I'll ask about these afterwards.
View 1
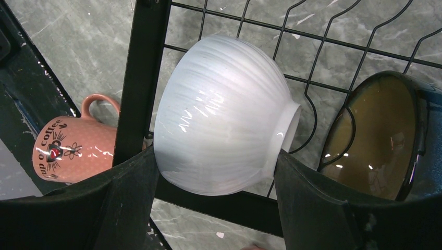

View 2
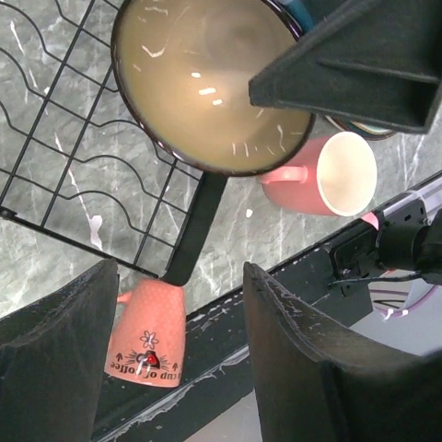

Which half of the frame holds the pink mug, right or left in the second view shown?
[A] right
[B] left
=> A
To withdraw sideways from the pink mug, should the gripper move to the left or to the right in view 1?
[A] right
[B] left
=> A
